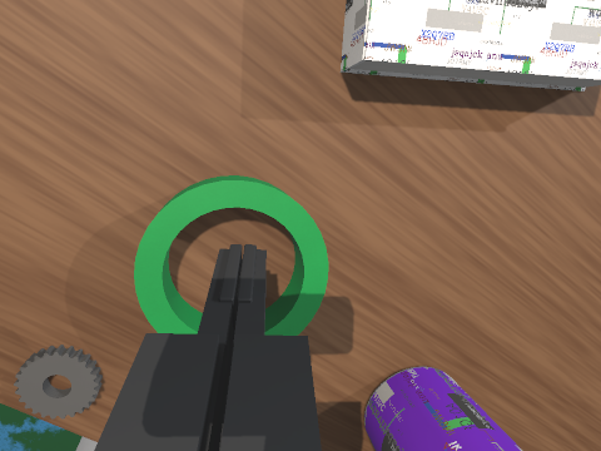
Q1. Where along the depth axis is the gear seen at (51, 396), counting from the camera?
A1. ~19.4 centimetres

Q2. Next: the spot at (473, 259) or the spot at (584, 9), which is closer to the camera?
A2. The spot at (584, 9)

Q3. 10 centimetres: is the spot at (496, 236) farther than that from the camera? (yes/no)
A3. Yes

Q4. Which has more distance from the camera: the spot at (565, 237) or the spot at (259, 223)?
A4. The spot at (565, 237)

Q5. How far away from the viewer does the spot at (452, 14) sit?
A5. ~17.1 centimetres

